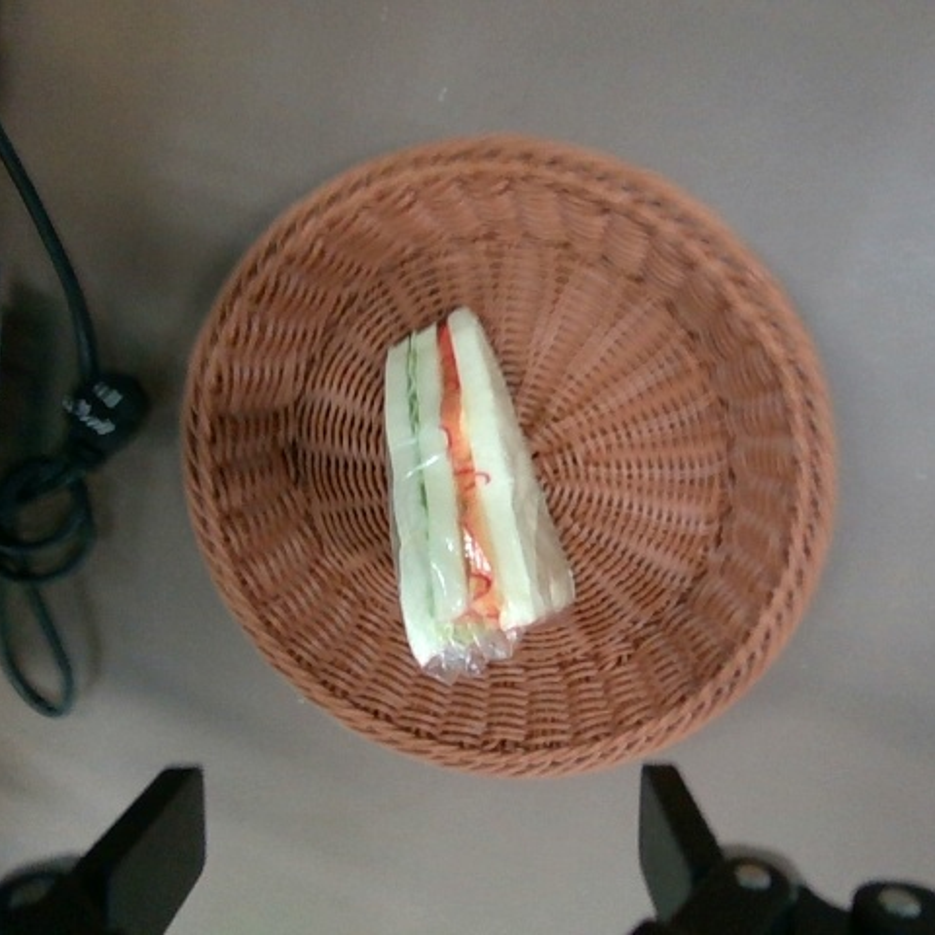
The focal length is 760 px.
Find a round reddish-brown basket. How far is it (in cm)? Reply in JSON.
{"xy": [680, 388], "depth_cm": 35.5}
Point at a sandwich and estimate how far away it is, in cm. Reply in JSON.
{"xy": [468, 499], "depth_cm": 29.4}
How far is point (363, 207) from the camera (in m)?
0.314
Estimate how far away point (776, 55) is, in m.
0.320
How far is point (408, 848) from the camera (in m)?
0.461
